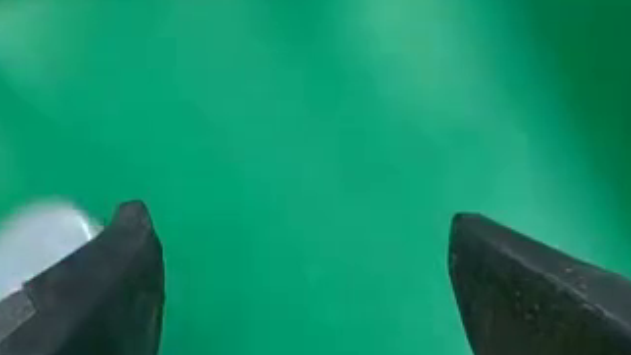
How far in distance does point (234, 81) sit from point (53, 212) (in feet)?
0.496

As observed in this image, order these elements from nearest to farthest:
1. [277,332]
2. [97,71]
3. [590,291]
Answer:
[590,291] → [277,332] → [97,71]

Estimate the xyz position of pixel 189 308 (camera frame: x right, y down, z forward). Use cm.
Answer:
(-7.6, 7.8, 38.2)

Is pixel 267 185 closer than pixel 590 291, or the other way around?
pixel 590 291

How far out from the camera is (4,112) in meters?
0.477

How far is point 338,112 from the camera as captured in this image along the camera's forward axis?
0.420 metres

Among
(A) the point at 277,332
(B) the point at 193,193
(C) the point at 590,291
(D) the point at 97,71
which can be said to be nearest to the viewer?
(C) the point at 590,291

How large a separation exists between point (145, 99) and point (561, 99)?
0.913ft

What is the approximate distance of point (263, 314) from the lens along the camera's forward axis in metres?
0.373

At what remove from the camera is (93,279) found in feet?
0.251

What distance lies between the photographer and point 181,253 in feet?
1.308

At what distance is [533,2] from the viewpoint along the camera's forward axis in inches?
16.76

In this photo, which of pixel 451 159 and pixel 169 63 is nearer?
pixel 451 159

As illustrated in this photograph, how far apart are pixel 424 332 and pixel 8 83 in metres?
0.370

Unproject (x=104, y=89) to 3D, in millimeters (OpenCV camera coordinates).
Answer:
(-160, -67, 466)

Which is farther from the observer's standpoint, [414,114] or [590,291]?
[414,114]

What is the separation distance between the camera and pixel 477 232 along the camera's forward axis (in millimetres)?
104

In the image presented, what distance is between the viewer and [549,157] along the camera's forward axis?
0.380 meters

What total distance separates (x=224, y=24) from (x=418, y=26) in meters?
0.144

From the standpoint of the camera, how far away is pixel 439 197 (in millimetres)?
383

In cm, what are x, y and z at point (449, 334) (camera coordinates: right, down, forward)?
(6.9, 8.2, 35.0)

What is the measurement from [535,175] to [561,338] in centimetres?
31.1

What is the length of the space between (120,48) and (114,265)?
43.5cm
